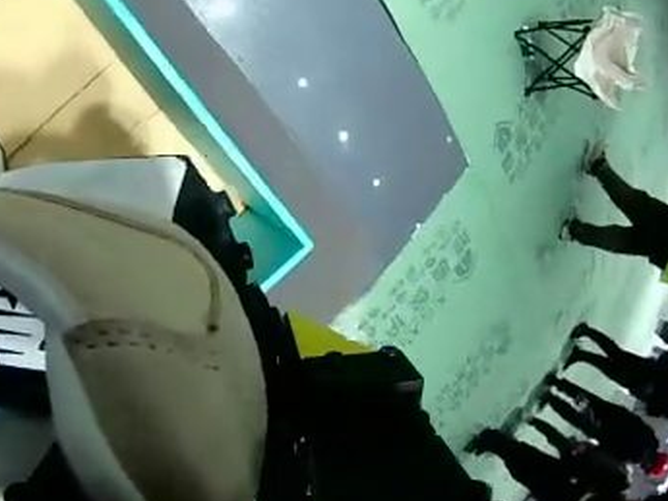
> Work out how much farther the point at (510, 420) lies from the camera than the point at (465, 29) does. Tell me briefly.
Looks like 1.61 m.
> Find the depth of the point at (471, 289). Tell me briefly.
Depth: 2.06 m.
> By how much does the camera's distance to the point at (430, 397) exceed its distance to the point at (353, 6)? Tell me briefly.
The point at (430, 397) is farther by 1.00 m.
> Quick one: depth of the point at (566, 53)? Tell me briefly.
I'd estimate 1.69 m.
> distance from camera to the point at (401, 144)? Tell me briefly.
Roughly 1.52 m.
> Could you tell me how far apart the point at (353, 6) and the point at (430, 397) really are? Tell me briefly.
About 2.01 m apart.
